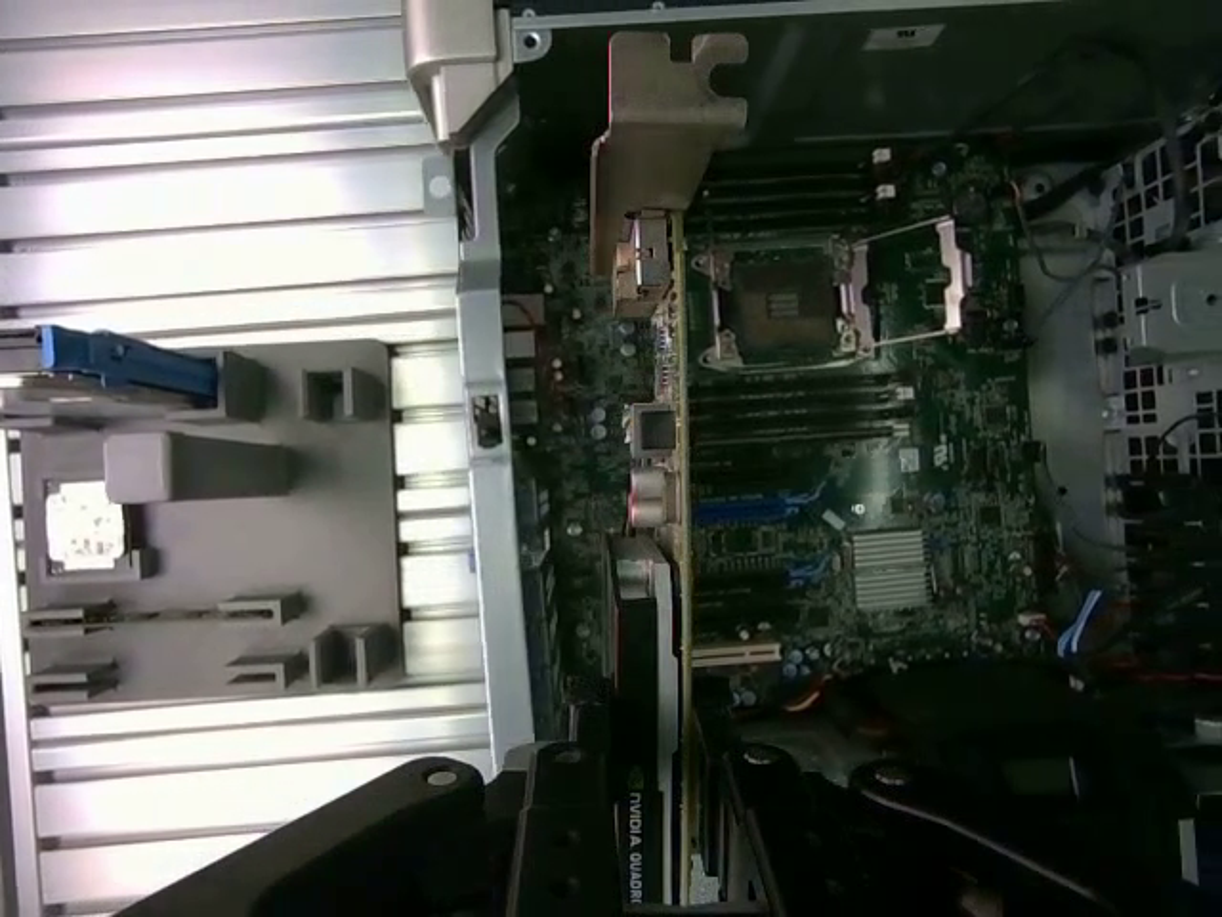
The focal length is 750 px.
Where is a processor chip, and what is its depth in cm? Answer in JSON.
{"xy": [86, 530], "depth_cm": 42.5}
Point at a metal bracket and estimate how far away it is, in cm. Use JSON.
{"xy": [455, 39], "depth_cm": 28.3}
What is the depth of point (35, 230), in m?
0.45
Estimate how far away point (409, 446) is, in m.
0.45
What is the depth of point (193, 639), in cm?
44.0
